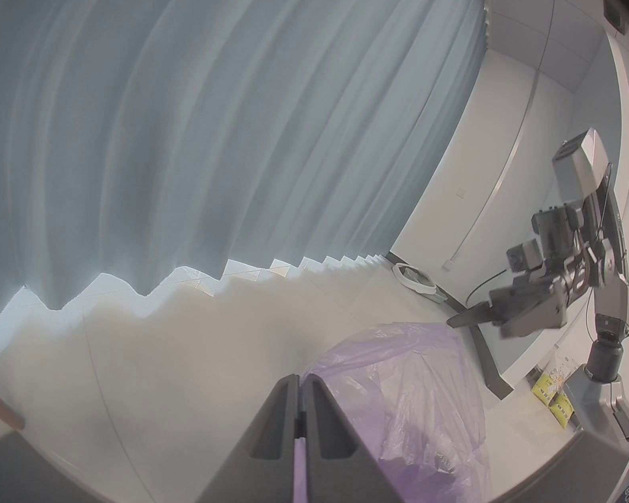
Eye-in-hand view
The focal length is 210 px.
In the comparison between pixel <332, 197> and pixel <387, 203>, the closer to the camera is pixel <332, 197>.
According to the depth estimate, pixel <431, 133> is 1196 mm from the camera.
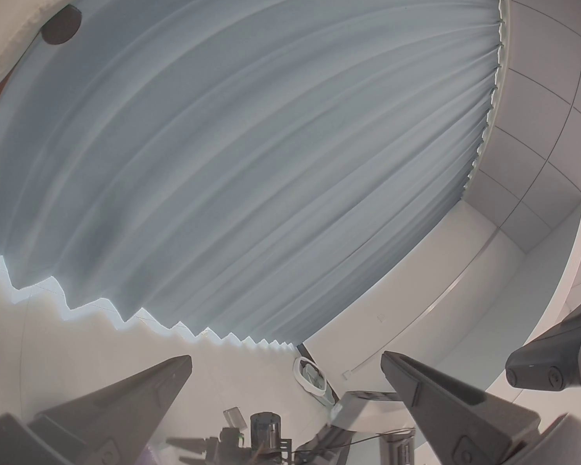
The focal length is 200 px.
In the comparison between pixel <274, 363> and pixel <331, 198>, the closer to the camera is pixel <331, 198>.
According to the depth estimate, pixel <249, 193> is 620 mm from the camera.
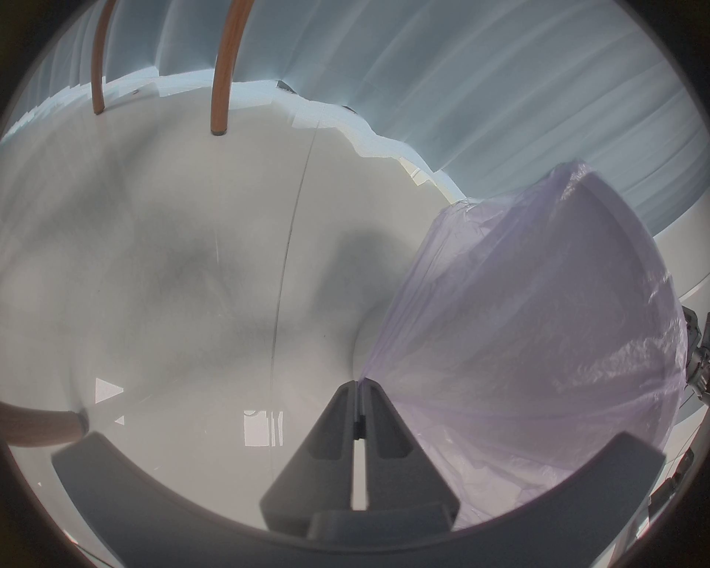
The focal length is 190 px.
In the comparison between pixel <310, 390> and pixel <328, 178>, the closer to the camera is pixel <310, 390>.
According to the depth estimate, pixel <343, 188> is 326 mm from the camera.
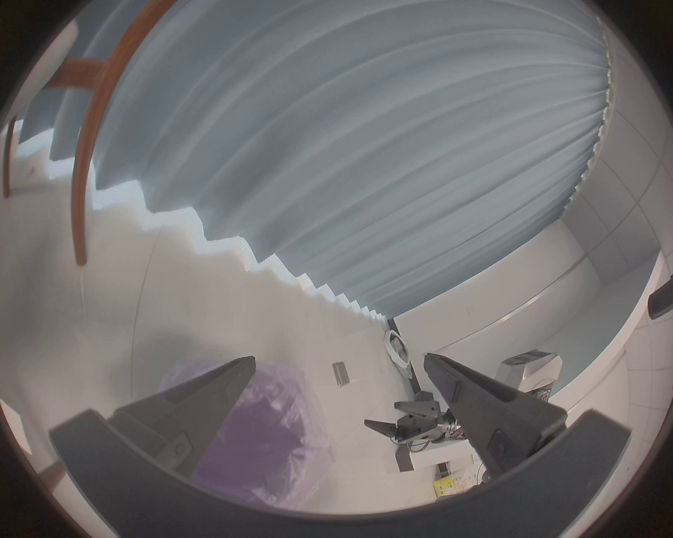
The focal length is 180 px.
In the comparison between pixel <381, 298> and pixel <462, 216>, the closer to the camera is pixel <462, 216>.
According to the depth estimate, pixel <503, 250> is 1405 mm from the camera.
